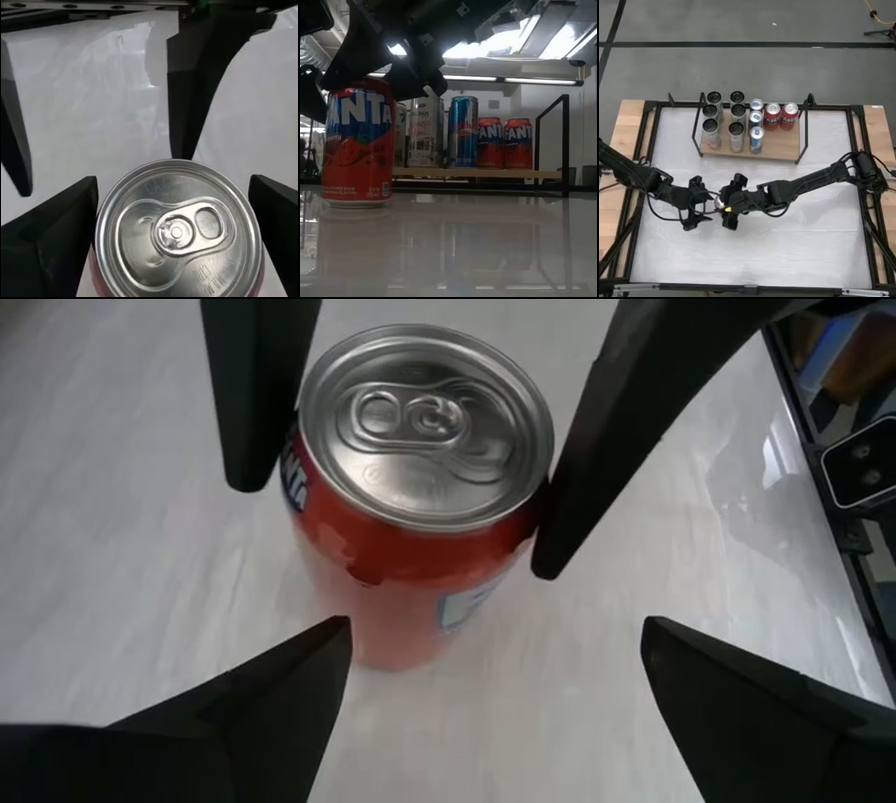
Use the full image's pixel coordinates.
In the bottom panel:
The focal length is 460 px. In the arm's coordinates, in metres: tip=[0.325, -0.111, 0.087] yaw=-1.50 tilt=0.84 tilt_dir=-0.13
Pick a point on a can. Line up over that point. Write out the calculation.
Can: at (422, 509)
Going straight down, the gripper lands at: (430, 700)
Error right in the image: about -0.022 m
Error up in the image: about 0.013 m
Image right, in the arm's axes = (cos(yaw), sin(yaw)) = (cos(-1.50), sin(-1.50)) = (0.071, -0.997)
Image up, in the arm's axes = (-sin(yaw), cos(yaw)) = (0.997, 0.071)
Move = error right * image right + error up * image up = -0.022 * (0.071, -0.997) + 0.013 * (0.997, 0.071) = (0.011, 0.023) m
Target = tip + move = (0.325, -0.111) + (0.011, 0.023) = (0.336, -0.088) m
Distance to move = sqrt(0.011^2 + 0.023^2) = 0.025 m
Lined up before moving (within 0.02 m)? 0.025 >= 0.02, so no
